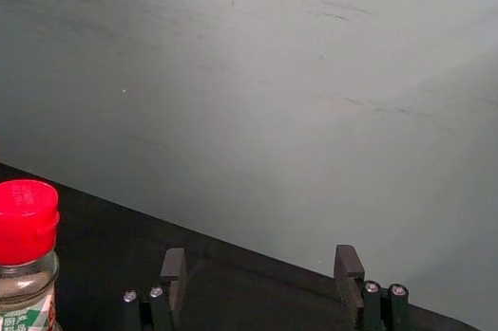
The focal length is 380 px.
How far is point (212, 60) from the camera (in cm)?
67.8
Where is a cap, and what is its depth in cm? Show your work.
Position in the image: (18, 215)
Opposite edges: (18, 180), (18, 264)
Span in pixels = 264 − 180 = 84 px
Physical span ≈ 3.4 cm
Distance from the camera = focal length × physical span / span in pixels = 380 × 3.4 / 84 = 15.4 cm
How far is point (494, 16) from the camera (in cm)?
55.9
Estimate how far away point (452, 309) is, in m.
0.71
